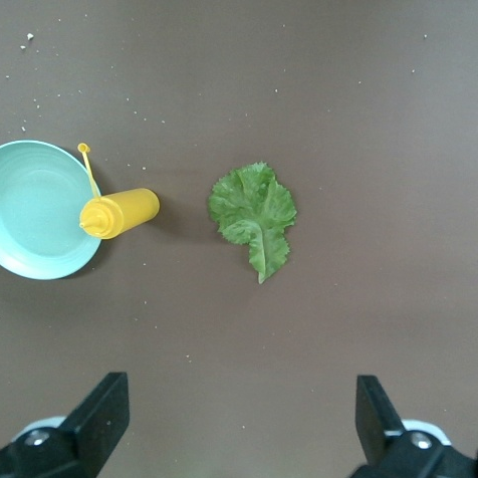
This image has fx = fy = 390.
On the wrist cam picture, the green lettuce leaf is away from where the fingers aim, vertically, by 63 millimeters up.
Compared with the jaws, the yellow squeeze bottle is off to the left.
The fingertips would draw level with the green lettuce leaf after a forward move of 399 millimeters.
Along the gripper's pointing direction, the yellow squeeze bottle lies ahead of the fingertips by 264 millimeters.
